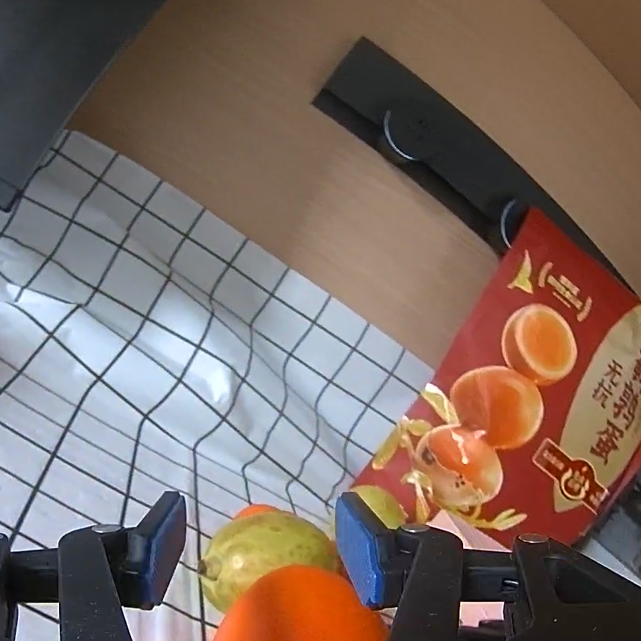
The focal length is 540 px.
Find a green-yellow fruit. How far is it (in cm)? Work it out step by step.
Position in the image: (258, 544)
Edge pixels: (200, 576), (323, 531)
Apparent span = √((323 - 200)² + (576 - 531)²) = 131 px
True span ≈ 6.3 cm
Depth = focal length × true span / apparent span = 540 × 6.3 / 131 = 26.0 cm
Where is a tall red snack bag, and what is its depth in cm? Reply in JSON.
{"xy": [562, 377], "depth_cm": 44.6}
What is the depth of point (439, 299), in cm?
52.0
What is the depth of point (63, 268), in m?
0.412
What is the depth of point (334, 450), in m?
0.507
